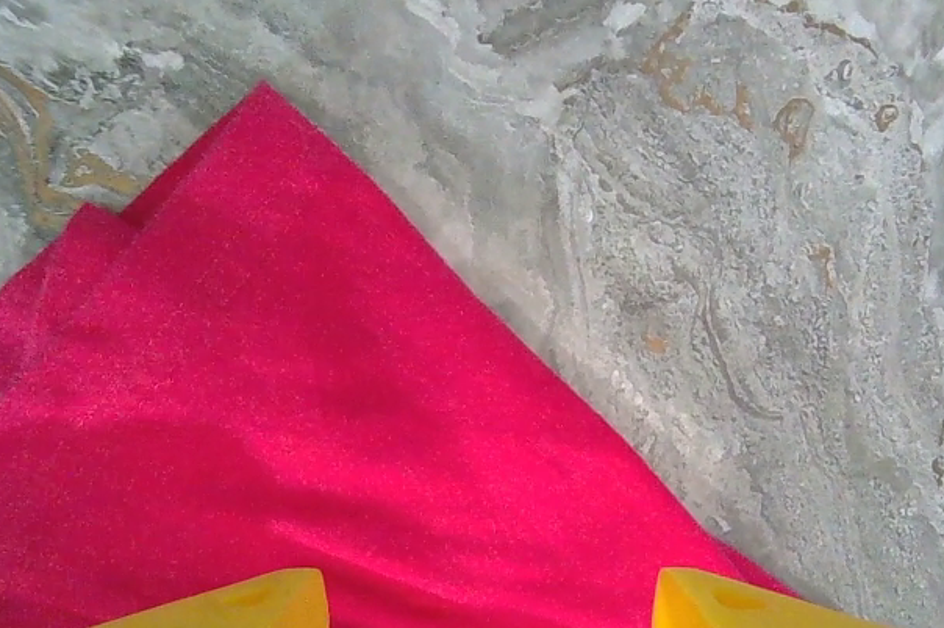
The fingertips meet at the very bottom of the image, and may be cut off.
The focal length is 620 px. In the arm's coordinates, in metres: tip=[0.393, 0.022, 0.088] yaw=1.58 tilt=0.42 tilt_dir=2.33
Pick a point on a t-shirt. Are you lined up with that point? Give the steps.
T-shirt: at (286, 466)
Going straight down, the gripper lands at: (408, 473)
Error right in the picture ≈ -0.029 m
Error up in the picture ≈ 0.004 m
Picture right, in the arm's axes = (cos(yaw), sin(yaw)) = (cos(1.58), sin(1.58)) = (-0.009, 1.000)
Picture up, in the arm's axes = (-sin(yaw), cos(yaw)) = (-1.000, -0.009)
Move = error right × picture right + error up × picture up = -0.029 × (-0.009, 1.000) + 0.004 × (-1.000, -0.009) = (-0.004, -0.029) m
Goal = tip + move = (0.393, 0.022) + (-0.004, -0.029) = (0.389, -0.007) m
Distance to move = √((-0.004)² + (-0.029)²) = 0.029 m
Lined up (within 0.02 m)? 0.029 ≥ 0.02, so no
